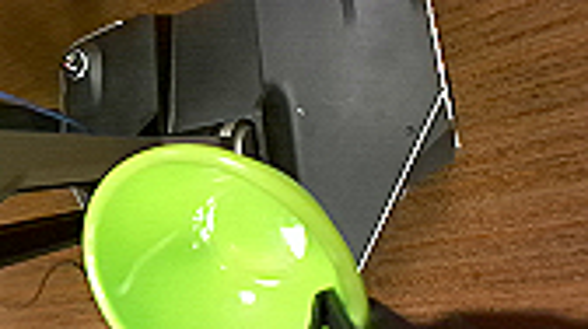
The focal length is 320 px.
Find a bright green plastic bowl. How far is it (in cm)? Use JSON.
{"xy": [215, 246], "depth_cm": 16.6}
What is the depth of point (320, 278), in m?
0.146
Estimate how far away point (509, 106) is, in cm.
50.8
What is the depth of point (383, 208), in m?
0.386
